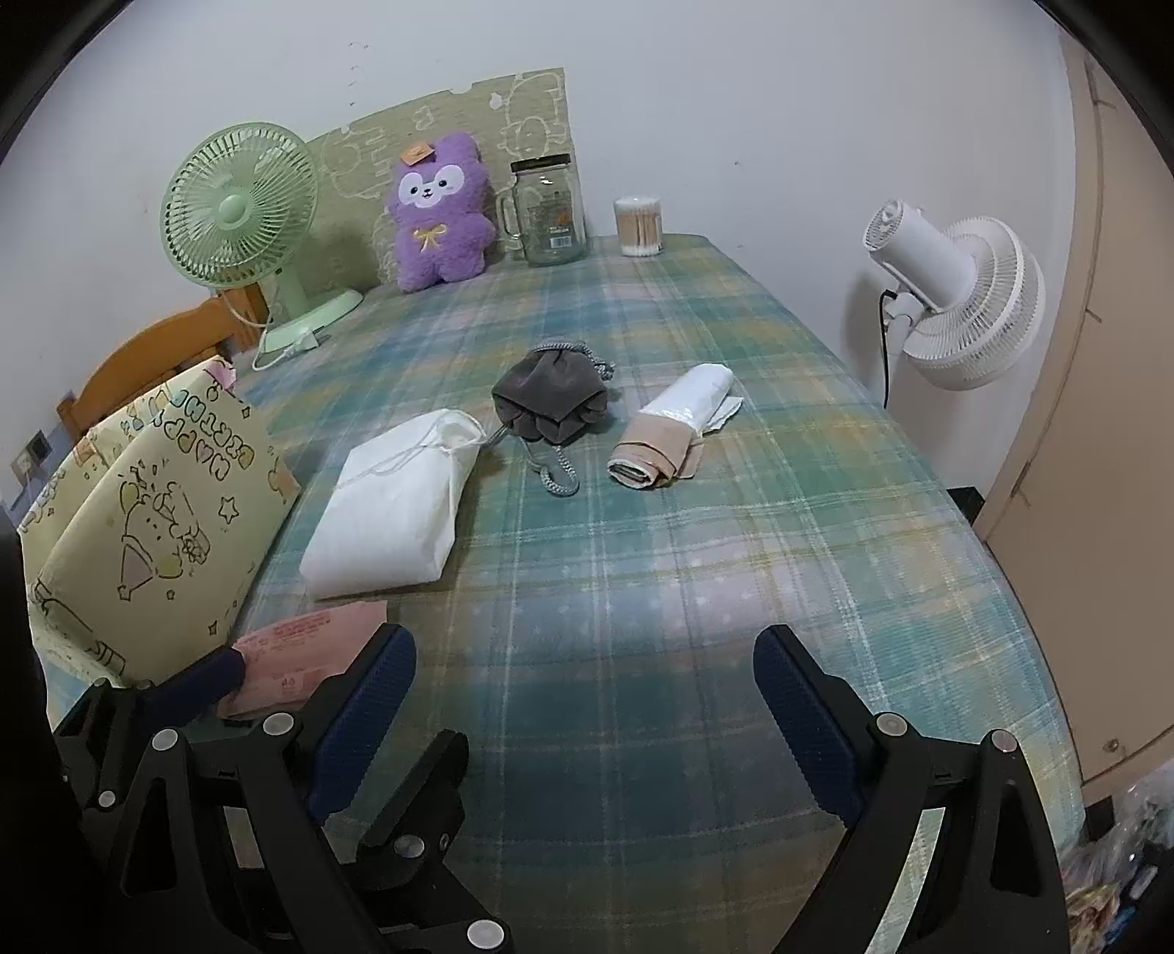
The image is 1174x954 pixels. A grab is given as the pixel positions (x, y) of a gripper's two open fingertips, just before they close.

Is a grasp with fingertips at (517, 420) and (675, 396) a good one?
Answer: No

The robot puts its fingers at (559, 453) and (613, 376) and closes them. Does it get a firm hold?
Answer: Yes

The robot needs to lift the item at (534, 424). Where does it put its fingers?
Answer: [[481, 424], [636, 394]]

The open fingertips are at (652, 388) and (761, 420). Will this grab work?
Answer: Yes

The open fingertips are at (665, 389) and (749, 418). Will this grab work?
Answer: Yes

